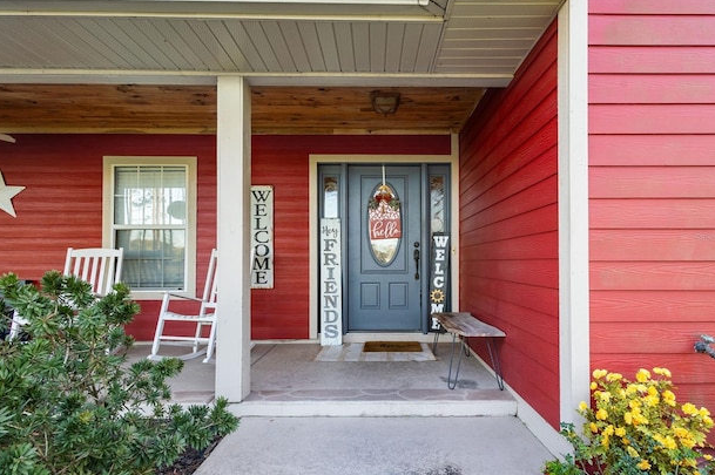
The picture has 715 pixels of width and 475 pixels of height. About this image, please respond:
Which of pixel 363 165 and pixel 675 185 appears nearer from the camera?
pixel 675 185

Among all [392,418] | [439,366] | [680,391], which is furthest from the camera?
[439,366]

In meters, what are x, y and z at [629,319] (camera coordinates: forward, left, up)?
(1.71, -1.23, -0.37)

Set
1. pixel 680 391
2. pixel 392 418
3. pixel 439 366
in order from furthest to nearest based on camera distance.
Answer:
1. pixel 439 366
2. pixel 392 418
3. pixel 680 391

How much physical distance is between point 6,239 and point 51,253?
1.56 ft

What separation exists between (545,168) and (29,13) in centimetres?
258

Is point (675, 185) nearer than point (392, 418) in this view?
Yes

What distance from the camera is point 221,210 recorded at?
232 cm

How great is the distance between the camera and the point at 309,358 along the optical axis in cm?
331

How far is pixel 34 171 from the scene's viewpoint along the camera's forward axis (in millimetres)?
3896

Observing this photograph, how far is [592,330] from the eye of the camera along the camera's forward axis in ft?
5.60

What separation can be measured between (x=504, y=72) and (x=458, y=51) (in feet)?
1.38

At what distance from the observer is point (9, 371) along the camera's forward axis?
3.41 ft

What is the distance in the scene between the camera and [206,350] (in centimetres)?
364

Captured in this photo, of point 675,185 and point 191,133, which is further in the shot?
point 191,133

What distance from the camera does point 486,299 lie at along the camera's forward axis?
115 inches

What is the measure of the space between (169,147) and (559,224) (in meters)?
3.67

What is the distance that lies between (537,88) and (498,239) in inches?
40.5

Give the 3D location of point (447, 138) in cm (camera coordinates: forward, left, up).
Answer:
(395, -94, 103)

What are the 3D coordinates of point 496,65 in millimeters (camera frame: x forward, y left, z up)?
(2255, -826, 1028)

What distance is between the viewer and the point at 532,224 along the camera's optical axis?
2.10 m

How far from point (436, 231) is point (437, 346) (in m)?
1.17

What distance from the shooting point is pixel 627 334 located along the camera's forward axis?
171 cm
